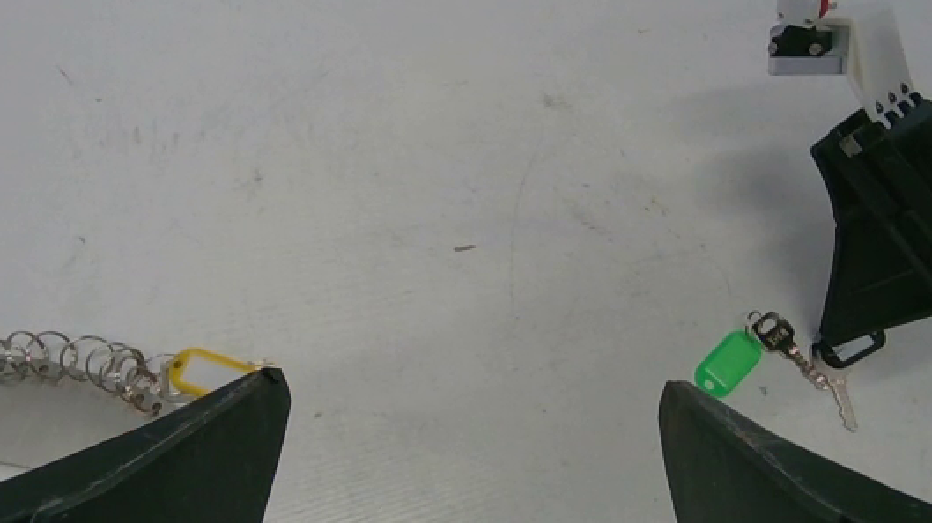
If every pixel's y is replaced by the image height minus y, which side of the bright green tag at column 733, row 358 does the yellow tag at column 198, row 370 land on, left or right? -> Left
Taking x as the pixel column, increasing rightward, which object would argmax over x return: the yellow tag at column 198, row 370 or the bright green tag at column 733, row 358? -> The bright green tag
